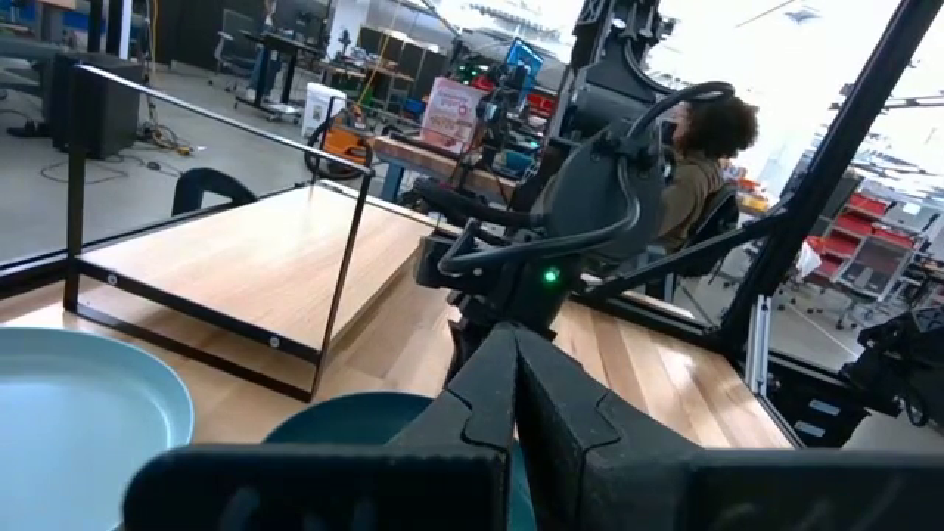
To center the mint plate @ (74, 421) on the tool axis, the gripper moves 24.8 cm left and 12.5 cm down.
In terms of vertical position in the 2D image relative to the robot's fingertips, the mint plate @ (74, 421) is further down.
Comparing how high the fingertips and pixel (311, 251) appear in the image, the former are lower.
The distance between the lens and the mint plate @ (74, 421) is 27.9 cm.
